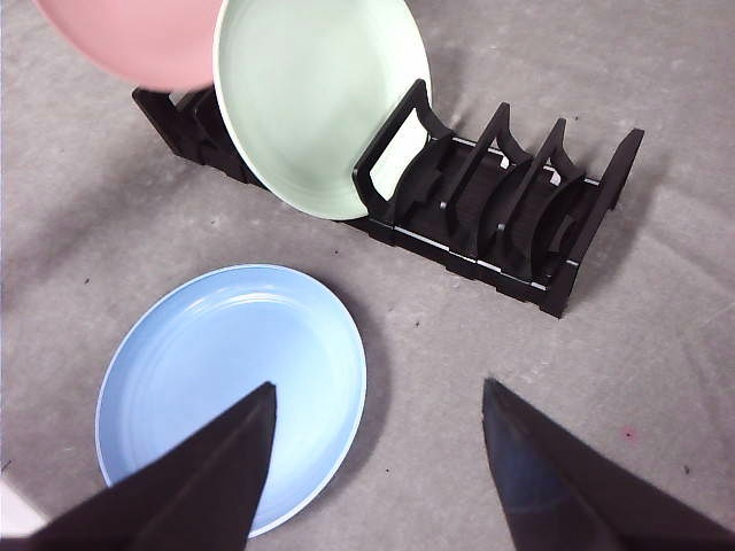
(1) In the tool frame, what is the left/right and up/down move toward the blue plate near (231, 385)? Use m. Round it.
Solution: Left by 0.11 meters, down by 0.15 meters
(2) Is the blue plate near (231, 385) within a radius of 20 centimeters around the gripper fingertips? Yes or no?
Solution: No
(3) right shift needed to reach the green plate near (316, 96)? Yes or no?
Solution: No
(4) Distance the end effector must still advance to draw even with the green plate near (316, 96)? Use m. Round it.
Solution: 0.32 meters
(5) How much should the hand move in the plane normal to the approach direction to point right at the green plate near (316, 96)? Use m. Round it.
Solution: Left by 0.05 meters, up by 0.05 meters
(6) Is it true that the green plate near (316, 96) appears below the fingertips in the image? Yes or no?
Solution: No
